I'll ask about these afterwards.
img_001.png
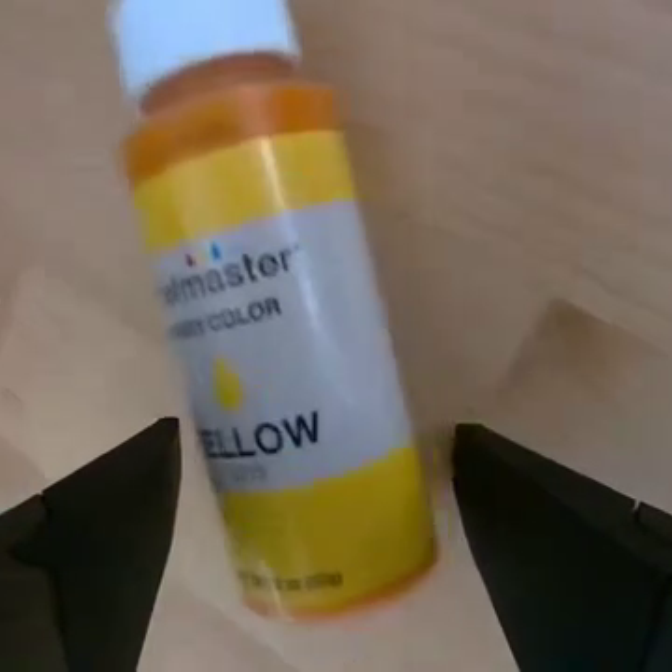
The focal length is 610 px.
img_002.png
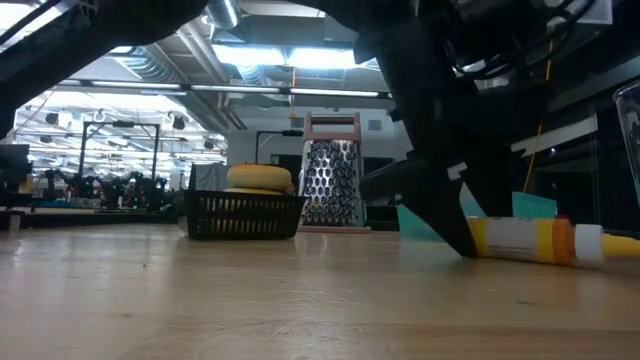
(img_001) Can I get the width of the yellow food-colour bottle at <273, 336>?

29 mm

